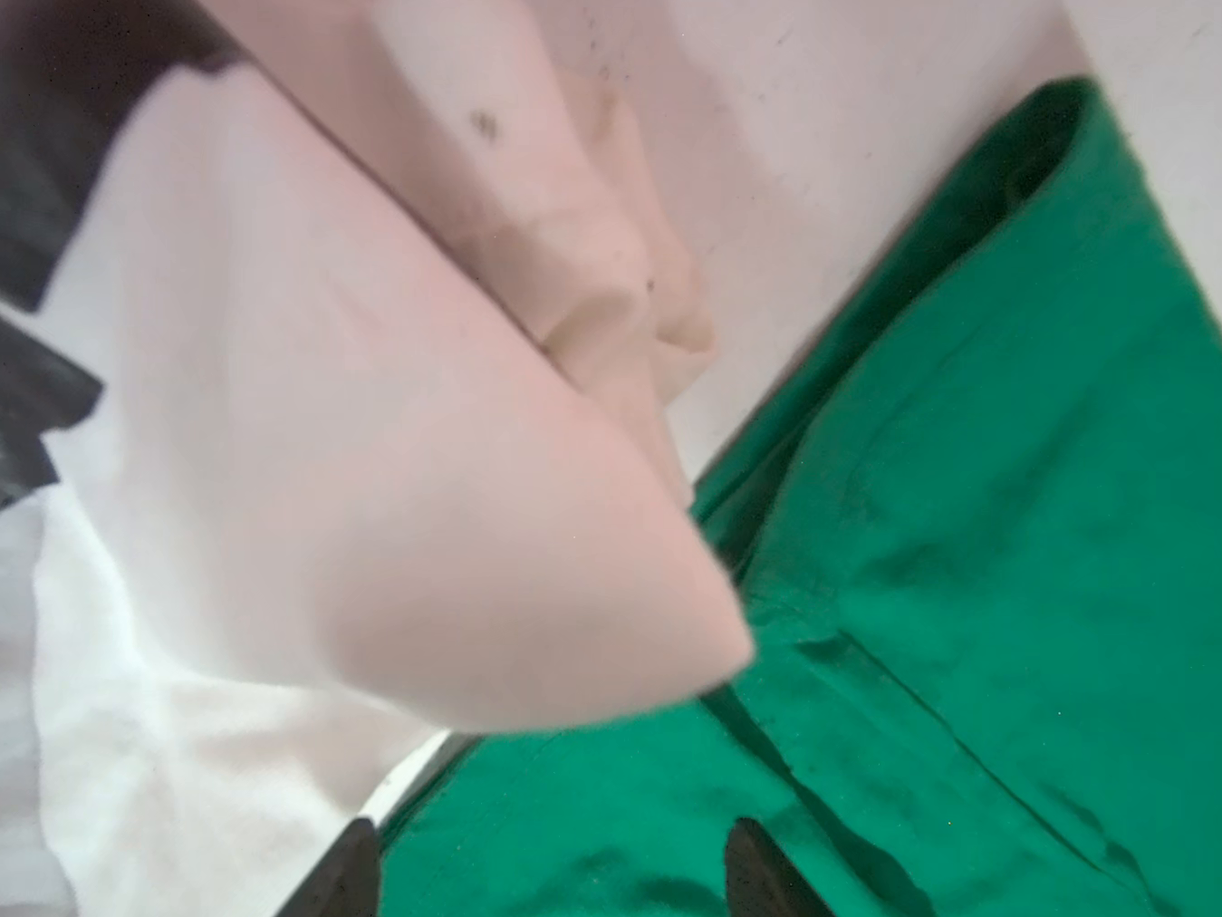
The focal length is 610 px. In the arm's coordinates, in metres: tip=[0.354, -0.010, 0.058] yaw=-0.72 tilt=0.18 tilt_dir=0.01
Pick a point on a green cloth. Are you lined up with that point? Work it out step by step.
Green cloth: pixel (1063, 731)
Going straight down, the gripper lands at: (517, 678)
Offset right in the picture ≈ 0.148 m
Offset up in the picture ≈ -0.027 m
Picture right, in the arm's axes = (cos(yaw), sin(yaw)) = (cos(-0.72), sin(-0.72)) = (0.752, -0.659)
Picture up, in the arm's axes = (-sin(yaw), cos(yaw)) = (0.659, 0.752)
Move = offset right × picture right + offset up × picture up = 0.148 × (0.752, -0.659) + (-0.027) × (0.659, 0.752) = (0.094, -0.118) m
New position = tip + move = (0.354, -0.010) + (0.094, -0.118) = (0.448, -0.128) m
Distance to move = √(0.094² + (-0.118)²) = 0.151 m
Lined up (within 0.02 m)? 0.151 ≥ 0.02, so no
